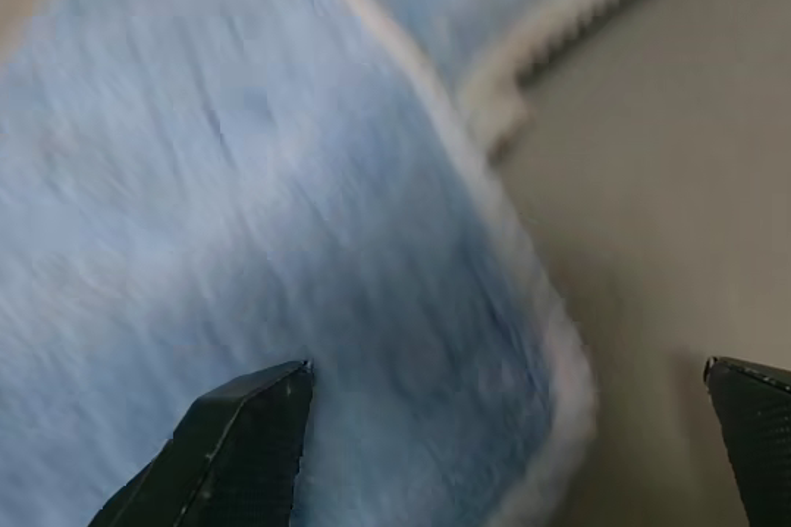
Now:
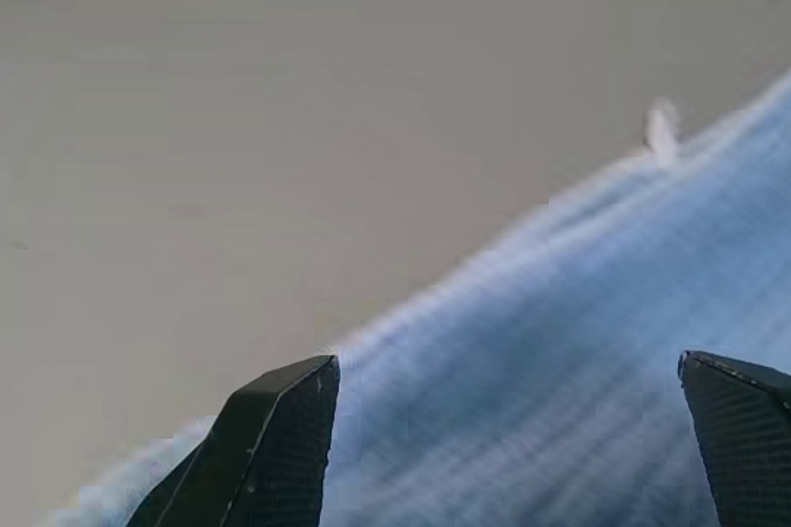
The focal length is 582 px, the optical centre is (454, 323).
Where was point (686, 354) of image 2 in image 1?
on the gripper
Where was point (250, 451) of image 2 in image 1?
on the gripper
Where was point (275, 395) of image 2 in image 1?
on the gripper
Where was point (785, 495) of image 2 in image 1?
on the gripper
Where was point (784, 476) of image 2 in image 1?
on the gripper
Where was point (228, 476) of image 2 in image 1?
on the gripper
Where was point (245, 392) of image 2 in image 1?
on the gripper
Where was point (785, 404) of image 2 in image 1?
on the gripper
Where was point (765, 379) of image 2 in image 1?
on the gripper
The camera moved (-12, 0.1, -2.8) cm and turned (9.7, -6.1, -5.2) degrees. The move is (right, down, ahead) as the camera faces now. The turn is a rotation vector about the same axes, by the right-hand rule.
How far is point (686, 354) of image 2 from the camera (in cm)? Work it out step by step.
Match in image 1: it moves with the camera, so can't triangulate
Depth by eye: about 10.5 cm
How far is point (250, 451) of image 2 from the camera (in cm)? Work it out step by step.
Match in image 1: it moves with the camera, so can't triangulate
Depth by eye: about 6.7 cm
